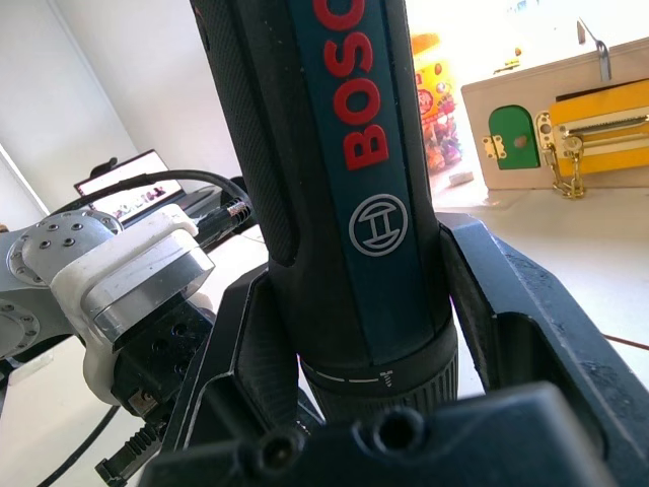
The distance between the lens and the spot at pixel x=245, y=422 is 6.5cm.
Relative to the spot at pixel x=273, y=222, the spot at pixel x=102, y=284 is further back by 4.9cm.
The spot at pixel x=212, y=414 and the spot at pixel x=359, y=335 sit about 2.9cm from each other.
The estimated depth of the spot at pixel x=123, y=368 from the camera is 16.2cm.
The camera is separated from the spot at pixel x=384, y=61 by 6.2cm.
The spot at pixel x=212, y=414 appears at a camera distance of 6.1cm.
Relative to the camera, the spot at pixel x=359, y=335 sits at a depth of 7.6cm.
